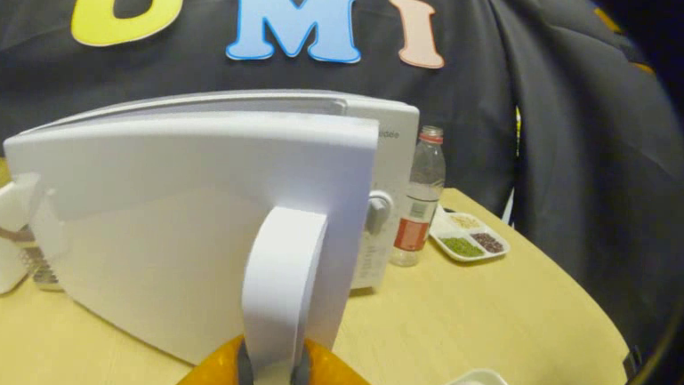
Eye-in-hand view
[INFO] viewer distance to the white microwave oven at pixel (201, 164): 0.104 meters
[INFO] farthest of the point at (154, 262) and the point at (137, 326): The point at (137, 326)
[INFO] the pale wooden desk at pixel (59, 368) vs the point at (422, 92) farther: The point at (422, 92)
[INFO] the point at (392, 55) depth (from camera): 0.776 meters
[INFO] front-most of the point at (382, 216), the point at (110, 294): The point at (110, 294)
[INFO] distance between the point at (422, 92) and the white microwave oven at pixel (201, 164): 0.891 meters
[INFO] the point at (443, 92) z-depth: 0.870 meters
